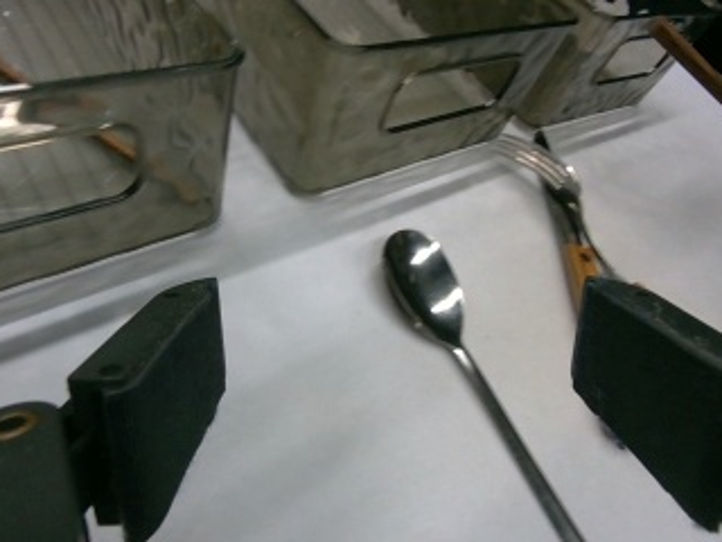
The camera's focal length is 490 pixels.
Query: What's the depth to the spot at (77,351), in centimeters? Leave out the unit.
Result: 15.8
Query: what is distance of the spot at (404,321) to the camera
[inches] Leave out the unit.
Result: 7.9
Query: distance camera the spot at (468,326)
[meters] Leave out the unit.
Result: 0.210
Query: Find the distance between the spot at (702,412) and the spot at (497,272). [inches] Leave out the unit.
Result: 6.5
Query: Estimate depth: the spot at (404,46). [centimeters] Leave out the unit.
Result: 17.8
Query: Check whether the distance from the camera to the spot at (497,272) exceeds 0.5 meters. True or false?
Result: False.
